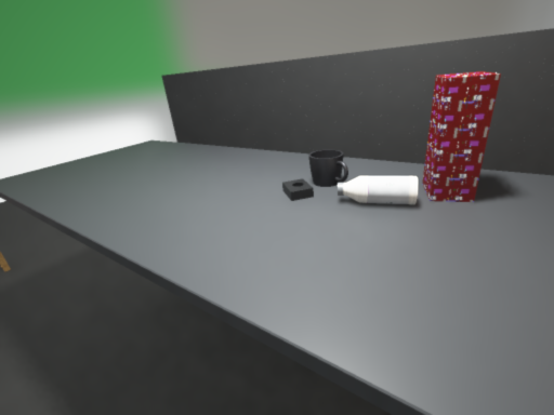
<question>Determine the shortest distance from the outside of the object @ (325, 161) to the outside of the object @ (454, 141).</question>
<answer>~18cm</answer>
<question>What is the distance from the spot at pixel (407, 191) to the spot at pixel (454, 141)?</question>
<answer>~13cm</answer>
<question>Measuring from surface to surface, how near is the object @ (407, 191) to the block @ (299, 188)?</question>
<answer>~6cm</answer>
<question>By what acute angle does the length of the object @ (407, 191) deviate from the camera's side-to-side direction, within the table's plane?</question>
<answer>~16 deg</answer>
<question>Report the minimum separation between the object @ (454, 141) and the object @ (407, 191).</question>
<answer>~3cm</answer>
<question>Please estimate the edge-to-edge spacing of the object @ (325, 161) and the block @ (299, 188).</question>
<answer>~3cm</answer>
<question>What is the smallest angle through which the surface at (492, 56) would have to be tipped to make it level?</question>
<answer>~90 deg</answer>
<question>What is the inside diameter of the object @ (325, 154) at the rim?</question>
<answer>~8cm</answer>
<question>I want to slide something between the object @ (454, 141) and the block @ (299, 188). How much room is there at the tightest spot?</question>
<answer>~26cm</answer>
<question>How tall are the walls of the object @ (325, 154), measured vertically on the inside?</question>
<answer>~7cm</answer>
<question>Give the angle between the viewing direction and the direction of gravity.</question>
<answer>~65 deg</answer>
